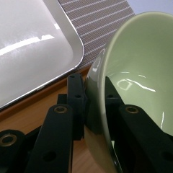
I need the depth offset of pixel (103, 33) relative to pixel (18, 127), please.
By about 0.079 m.
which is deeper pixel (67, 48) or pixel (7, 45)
Pixel (67, 48) is the more distant one.
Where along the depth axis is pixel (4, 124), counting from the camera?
0.148 m.
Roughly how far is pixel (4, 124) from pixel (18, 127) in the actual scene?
Somewhere around 0.013 m.
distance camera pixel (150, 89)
Close to 0.151 m.
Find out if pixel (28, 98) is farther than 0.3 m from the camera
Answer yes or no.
No
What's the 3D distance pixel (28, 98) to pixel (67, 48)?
Roughly 0.083 m.
